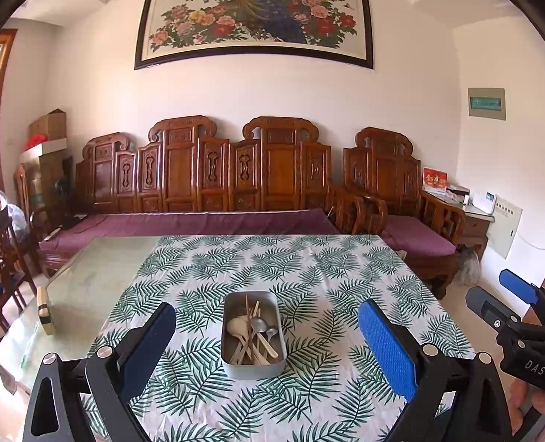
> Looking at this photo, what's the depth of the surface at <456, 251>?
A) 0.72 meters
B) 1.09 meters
B)
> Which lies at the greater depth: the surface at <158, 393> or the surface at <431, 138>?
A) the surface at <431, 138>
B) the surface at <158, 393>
A)
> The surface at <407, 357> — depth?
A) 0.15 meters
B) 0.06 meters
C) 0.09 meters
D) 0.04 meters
B)
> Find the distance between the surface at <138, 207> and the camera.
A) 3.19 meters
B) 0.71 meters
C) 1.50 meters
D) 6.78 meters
C)
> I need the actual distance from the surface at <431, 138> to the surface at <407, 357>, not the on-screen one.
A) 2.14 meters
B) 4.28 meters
A)
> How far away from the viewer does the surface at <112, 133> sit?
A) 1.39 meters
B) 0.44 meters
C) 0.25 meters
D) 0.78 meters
A)
